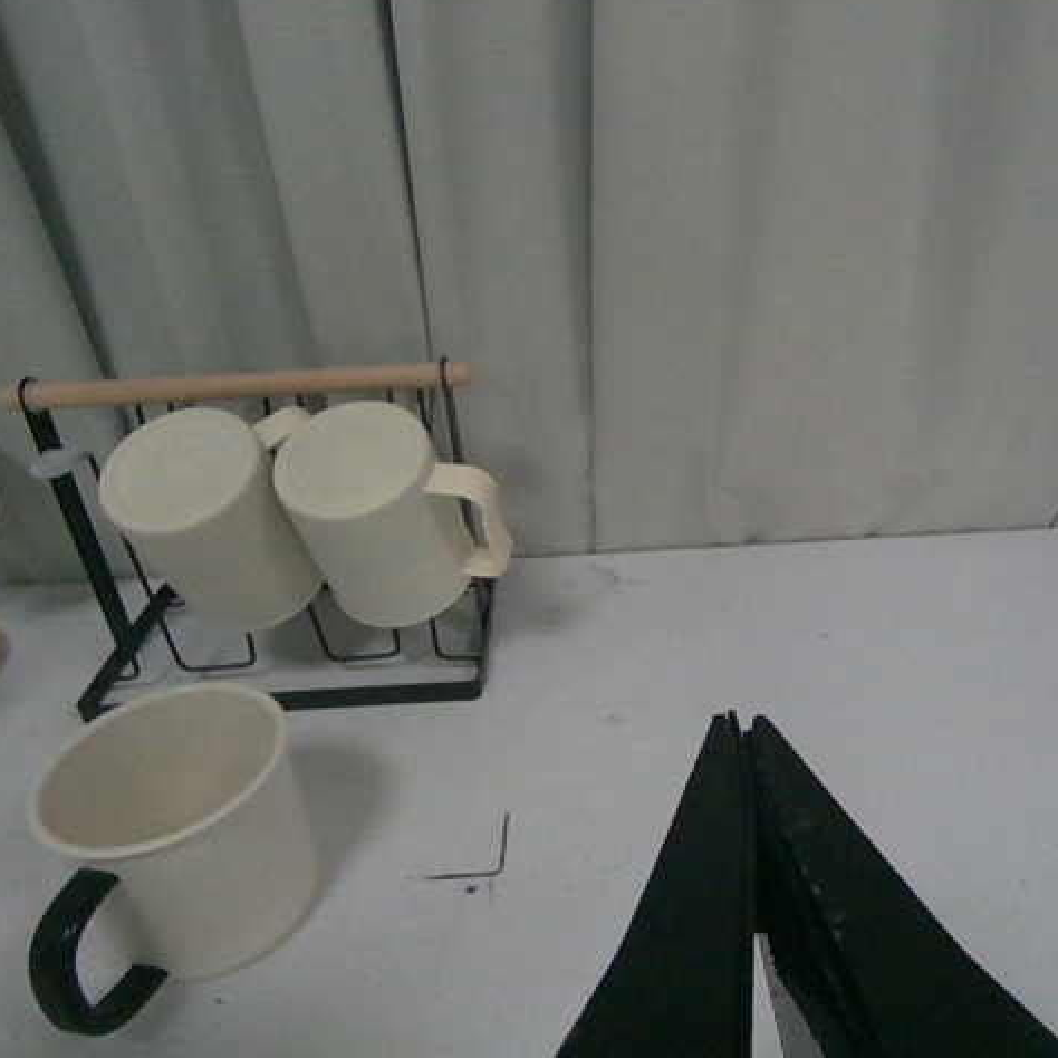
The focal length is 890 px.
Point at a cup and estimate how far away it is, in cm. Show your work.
Position in the image: (172, 800)
Endpoints: (122, 706), (188, 979)
Size in pixels = sqrt((188 - 122)^2 + (979 - 706)^2) = 281 px
Actual size: about 11.6 cm
Distance from the camera = focal length * actual size / size in pixels = 890 * 11.6 / 281 = 36.7 cm
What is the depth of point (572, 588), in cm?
62.2
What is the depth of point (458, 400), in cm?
55.7
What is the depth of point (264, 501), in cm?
42.4
